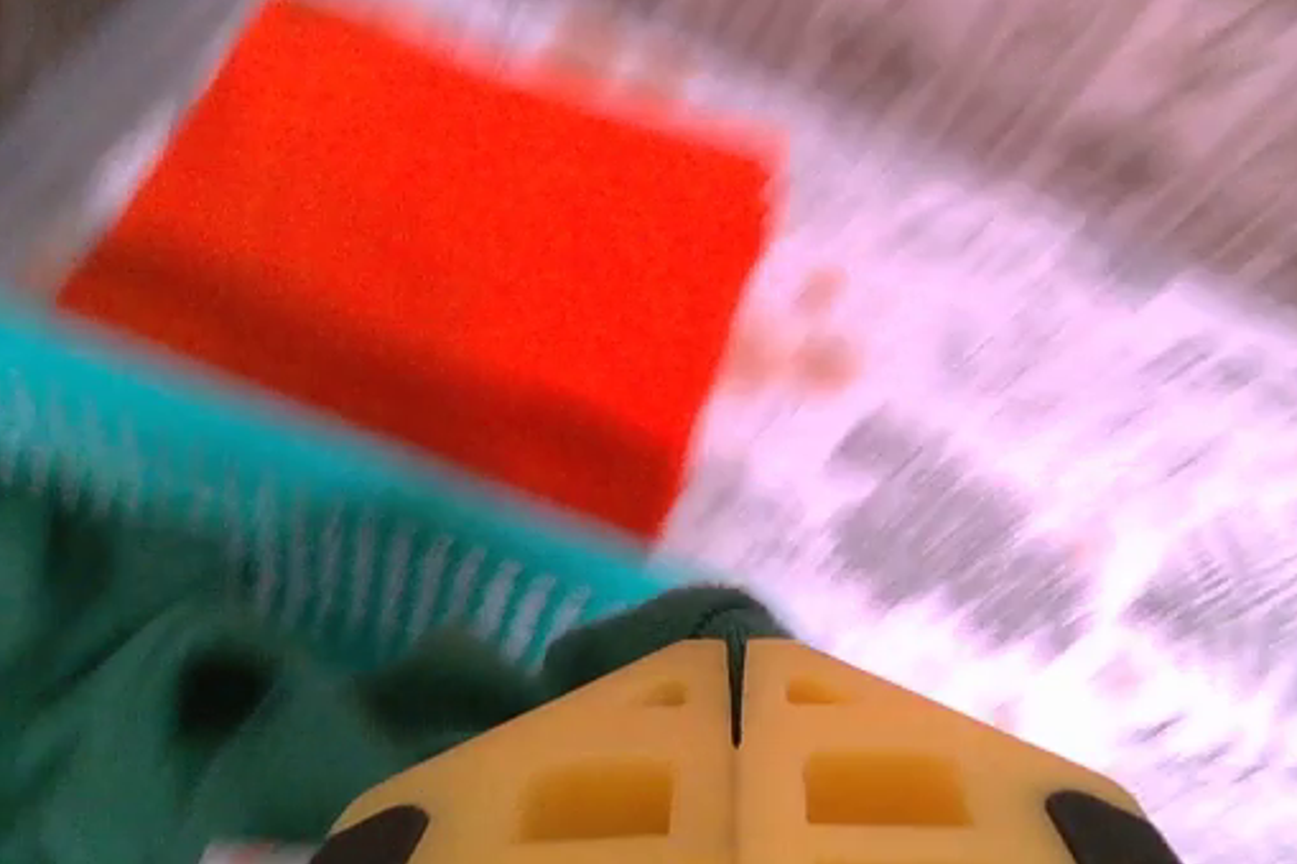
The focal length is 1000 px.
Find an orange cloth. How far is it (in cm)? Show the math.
Pixel: (444, 253)
Opposite edges: (171, 140), (719, 354)
Size in pixels = sqrt((719 - 171)^2 + (354 - 140)^2) = 588 px
Physical size: about 24.1 cm
Depth = focal length * physical size / size in pixels = 1000 * 24.1 / 588 = 41.0 cm
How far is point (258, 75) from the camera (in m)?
0.422
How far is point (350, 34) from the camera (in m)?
0.440
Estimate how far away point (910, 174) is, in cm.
52.6
